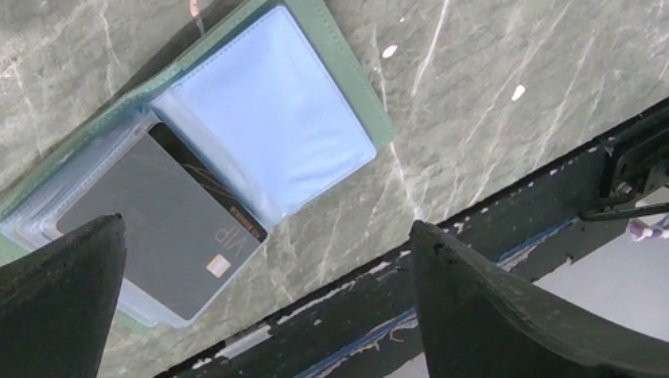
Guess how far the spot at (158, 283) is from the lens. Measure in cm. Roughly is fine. I'd estimate 24 centimeters.
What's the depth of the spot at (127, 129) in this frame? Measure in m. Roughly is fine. It's about 0.21 meters away.
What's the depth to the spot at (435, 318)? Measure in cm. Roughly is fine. The spot at (435, 318) sits about 13 centimeters away.
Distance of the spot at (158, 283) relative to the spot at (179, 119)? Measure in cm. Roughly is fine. It comes to 7 centimeters.
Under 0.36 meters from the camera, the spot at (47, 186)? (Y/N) Y.
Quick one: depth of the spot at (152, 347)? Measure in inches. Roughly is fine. Estimated at 12 inches.
